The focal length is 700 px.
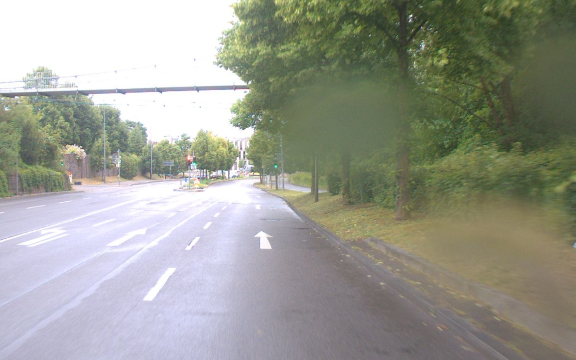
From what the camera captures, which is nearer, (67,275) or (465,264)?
(465,264)

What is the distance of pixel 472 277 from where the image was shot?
8.65 metres

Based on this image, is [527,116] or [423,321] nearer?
[423,321]

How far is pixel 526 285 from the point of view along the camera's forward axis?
7.72 m

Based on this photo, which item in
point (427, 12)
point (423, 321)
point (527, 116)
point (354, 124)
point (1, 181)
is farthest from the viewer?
point (1, 181)

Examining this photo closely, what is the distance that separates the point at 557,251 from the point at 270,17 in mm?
9000

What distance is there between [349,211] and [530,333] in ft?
56.4

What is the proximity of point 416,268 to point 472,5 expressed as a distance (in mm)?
6002

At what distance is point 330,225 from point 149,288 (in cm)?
1113

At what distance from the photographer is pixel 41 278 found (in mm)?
10528

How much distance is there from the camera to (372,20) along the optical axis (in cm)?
1712

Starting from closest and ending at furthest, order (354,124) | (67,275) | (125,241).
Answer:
1. (67,275)
2. (125,241)
3. (354,124)

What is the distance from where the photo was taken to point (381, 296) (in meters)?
9.29

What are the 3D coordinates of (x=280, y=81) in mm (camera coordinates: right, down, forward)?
(-266, -3194, 23918)

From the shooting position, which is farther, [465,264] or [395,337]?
[465,264]

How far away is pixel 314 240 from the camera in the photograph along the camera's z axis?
1773 centimetres

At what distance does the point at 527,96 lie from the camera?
27393 mm

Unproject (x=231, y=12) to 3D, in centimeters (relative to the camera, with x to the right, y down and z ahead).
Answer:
(-133, -374, 1638)

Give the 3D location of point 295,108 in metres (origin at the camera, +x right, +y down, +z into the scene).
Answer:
(0.27, -2.57, 26.66)

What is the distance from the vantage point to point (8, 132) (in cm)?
3996

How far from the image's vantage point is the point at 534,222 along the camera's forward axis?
11020mm

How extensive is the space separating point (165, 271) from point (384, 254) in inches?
159

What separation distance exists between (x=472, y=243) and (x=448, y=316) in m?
4.44
